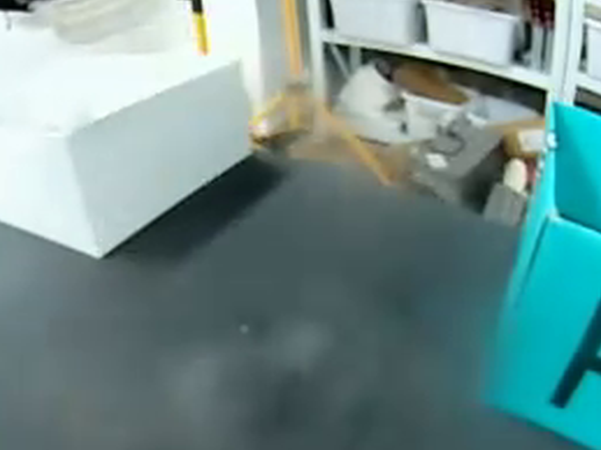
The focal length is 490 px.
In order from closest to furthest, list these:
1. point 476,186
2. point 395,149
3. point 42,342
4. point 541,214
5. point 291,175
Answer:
point 541,214, point 42,342, point 291,175, point 476,186, point 395,149

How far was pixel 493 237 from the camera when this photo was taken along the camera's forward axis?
52.2 centimetres

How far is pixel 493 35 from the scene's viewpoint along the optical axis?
1.87 m

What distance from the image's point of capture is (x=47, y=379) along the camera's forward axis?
0.34 meters

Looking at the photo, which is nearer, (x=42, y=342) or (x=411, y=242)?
(x=42, y=342)

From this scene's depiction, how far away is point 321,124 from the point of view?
2507mm

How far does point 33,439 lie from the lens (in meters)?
0.29

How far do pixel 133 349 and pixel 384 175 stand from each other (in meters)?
1.87

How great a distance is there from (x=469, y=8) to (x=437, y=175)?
781 mm

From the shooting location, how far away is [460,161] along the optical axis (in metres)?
1.70

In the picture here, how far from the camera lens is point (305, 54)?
2.44 meters

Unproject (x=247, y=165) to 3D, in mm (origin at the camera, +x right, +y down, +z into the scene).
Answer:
(-69, -81, 659)

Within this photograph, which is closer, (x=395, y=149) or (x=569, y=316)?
(x=569, y=316)

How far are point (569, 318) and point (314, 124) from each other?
2.32 metres

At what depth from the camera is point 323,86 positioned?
2516 millimetres

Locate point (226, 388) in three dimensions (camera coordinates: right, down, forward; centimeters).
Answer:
(-5.2, 11.8, 33.7)

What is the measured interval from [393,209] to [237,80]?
255mm

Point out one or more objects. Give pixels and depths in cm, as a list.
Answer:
- white shoebox (91, 147): 43.5 cm
